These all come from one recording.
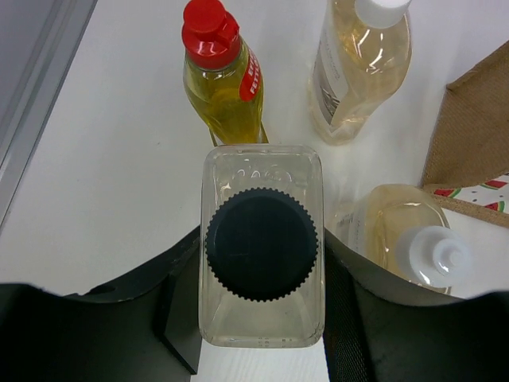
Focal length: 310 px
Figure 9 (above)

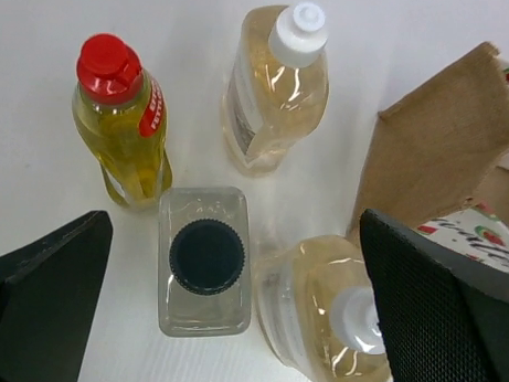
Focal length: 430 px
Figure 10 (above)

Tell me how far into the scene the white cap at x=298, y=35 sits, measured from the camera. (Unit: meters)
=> About 0.229 m
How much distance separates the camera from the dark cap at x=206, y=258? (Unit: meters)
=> About 0.199 m
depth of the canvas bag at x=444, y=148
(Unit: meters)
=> About 0.316 m
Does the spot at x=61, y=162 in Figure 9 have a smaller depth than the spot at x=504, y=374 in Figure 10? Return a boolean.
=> False
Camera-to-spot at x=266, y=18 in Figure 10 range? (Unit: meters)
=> About 0.261 m
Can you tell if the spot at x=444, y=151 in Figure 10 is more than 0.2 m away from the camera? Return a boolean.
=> True
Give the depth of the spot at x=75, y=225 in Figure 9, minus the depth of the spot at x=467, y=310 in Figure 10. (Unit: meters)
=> 0.258 m
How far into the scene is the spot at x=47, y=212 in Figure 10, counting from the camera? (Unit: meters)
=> About 0.358 m
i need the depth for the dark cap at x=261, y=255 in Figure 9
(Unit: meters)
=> About 0.098 m
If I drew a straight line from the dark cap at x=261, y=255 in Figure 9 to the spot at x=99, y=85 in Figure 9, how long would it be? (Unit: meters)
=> About 0.361 m
